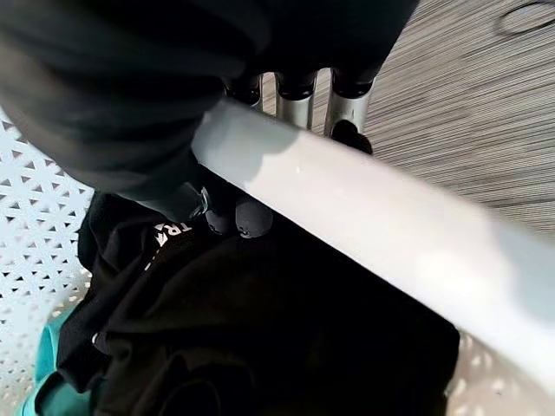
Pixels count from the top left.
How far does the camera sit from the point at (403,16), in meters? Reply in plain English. The point at (403,16) appears at a camera distance of 0.067 meters.
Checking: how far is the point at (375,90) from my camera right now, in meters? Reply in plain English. The z-distance from the camera to the point at (375,90) is 0.756 meters.
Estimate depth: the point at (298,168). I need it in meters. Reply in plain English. The point at (298,168) has a depth from the camera of 0.079 meters.
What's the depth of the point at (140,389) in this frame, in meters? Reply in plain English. Judging by eye, the point at (140,389) is 0.108 meters from the camera.
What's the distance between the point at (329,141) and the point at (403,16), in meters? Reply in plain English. Straight-line distance, the point at (329,141) to the point at (403,16): 0.034 meters.
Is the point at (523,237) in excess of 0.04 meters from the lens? yes
